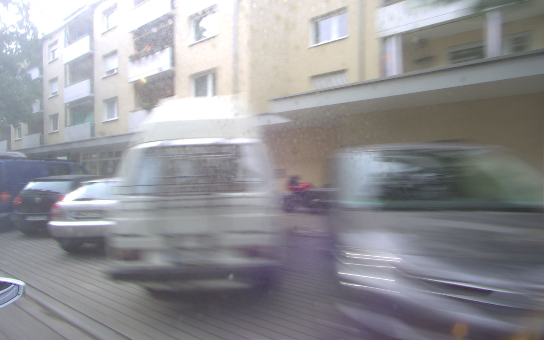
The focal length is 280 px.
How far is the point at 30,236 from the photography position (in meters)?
6.90

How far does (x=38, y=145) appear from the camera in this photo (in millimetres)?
20606

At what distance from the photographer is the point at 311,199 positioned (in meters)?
9.13

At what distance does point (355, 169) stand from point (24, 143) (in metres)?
32.1

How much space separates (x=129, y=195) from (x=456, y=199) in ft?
11.3

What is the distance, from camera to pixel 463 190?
334cm

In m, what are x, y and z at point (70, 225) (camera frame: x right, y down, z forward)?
(-3.60, 0.87, 4.98)

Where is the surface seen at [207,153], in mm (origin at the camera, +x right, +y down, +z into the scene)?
(-634, -203, 2733)

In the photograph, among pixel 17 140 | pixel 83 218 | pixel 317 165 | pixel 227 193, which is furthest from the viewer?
pixel 17 140

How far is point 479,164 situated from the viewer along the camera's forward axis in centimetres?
275

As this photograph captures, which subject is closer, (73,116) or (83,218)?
(83,218)

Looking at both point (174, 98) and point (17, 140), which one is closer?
point (174, 98)

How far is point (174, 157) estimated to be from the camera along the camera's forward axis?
3144 mm

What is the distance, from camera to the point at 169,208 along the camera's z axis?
283 cm

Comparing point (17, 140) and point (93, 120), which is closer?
point (93, 120)

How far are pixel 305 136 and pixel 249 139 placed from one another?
7.47 metres

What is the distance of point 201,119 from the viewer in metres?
3.26

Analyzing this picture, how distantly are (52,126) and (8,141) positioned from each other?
9.44 metres

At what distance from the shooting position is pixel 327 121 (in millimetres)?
9004

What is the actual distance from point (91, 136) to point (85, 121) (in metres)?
1.86

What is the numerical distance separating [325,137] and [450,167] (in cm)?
723

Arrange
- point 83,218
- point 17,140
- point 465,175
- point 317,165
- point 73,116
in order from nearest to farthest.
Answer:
point 465,175, point 83,218, point 317,165, point 73,116, point 17,140

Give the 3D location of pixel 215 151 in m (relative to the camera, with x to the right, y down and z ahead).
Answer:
(-0.65, -0.26, 3.18)
